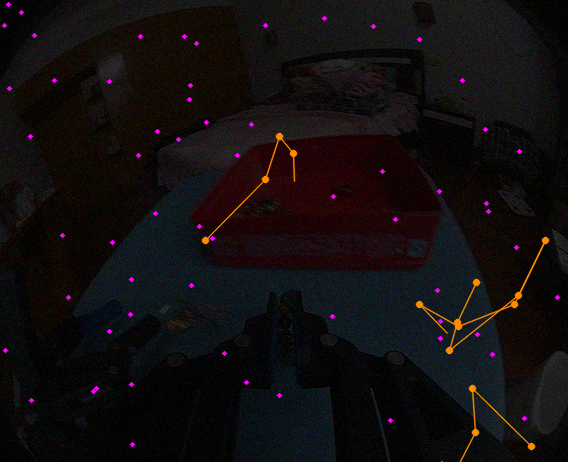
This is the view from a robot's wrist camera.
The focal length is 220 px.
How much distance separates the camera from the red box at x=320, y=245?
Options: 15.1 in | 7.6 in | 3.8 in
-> 7.6 in
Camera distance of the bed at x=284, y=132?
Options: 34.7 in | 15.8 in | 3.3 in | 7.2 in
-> 34.7 in
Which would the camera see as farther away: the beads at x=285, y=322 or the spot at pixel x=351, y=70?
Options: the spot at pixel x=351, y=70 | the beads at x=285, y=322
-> the spot at pixel x=351, y=70
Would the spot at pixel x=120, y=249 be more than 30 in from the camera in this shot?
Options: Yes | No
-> No
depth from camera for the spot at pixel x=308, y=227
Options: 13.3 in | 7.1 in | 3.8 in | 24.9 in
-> 7.1 in
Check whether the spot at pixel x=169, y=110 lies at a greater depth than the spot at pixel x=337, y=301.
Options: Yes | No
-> Yes
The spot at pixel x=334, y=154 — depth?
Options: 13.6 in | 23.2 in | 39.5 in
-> 13.6 in
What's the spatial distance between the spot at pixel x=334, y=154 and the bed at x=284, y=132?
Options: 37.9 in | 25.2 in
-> 25.2 in
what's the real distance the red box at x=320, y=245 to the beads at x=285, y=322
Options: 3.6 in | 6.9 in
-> 3.6 in
